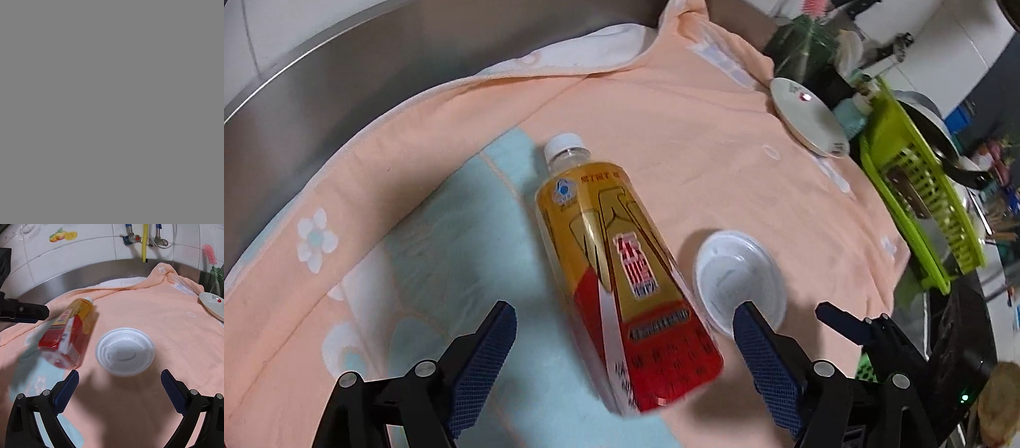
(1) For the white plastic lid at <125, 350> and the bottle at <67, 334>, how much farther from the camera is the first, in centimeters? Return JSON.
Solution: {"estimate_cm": 3.2}
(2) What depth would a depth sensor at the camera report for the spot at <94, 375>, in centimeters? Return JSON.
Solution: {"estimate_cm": 15.8}
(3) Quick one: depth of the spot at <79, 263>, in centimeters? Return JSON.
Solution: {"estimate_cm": 30.8}
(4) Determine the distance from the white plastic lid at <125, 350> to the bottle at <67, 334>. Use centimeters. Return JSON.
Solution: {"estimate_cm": 9.7}
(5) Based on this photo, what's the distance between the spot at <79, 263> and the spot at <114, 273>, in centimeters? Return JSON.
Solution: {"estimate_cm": 14.1}
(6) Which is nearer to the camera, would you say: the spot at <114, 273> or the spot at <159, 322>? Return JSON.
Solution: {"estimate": "spot at <159, 322>"}
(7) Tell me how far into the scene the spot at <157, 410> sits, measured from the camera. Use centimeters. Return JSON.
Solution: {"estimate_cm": 10.6}
